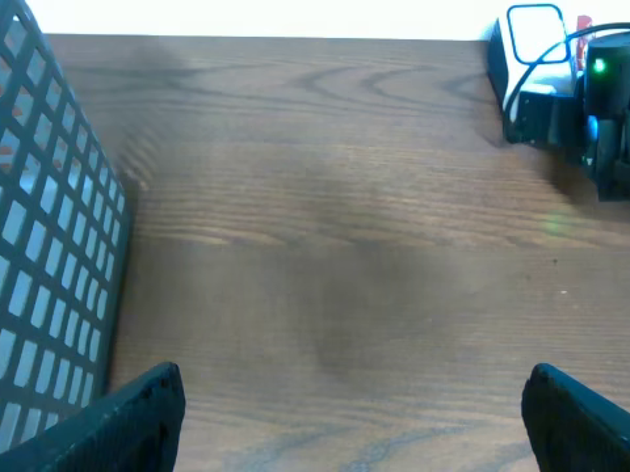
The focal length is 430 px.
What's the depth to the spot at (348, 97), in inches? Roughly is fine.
I'd estimate 22 in.

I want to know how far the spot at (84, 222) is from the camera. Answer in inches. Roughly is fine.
About 14 in.

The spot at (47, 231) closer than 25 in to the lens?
yes

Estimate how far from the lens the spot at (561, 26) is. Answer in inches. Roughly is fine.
Looks like 20 in.

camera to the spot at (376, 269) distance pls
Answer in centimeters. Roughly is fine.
Depth: 45 cm.

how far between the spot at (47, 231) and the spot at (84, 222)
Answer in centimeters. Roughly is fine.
Around 6 cm.

